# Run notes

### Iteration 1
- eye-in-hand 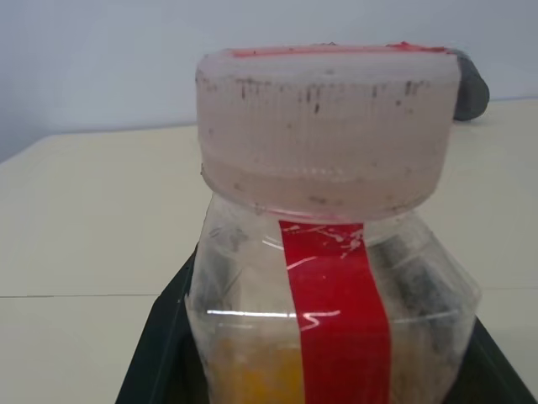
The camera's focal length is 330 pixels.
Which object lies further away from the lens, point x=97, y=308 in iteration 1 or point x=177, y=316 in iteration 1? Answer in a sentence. It would be point x=97, y=308 in iteration 1.

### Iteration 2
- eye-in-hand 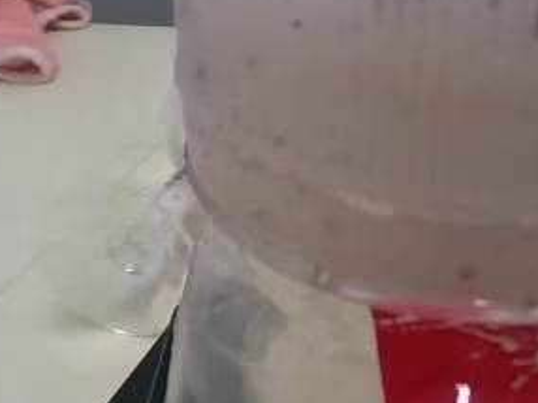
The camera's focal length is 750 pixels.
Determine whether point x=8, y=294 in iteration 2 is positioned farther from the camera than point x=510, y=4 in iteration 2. yes
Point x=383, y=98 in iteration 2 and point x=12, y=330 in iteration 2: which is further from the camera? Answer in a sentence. I think point x=12, y=330 in iteration 2.

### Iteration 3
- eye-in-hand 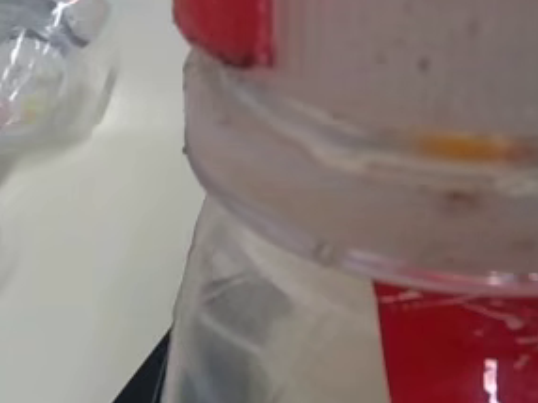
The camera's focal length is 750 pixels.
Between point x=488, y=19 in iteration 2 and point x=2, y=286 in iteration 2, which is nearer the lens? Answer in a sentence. It's point x=488, y=19 in iteration 2.
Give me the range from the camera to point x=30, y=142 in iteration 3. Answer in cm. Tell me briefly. Maybe 37.2cm.
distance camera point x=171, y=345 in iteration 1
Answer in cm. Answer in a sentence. I'd say 6.1cm.
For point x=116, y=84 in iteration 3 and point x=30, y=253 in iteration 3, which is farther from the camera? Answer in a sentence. I think point x=116, y=84 in iteration 3.
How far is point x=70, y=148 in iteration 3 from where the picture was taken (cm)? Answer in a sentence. It's roughly 37.3cm from the lens.
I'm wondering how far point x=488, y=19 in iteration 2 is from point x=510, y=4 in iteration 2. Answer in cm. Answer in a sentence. That's roughly 0.2cm.
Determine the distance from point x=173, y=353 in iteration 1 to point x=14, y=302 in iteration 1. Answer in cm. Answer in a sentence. It comes to 26.6cm.
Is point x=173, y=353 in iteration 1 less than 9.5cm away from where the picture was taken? yes
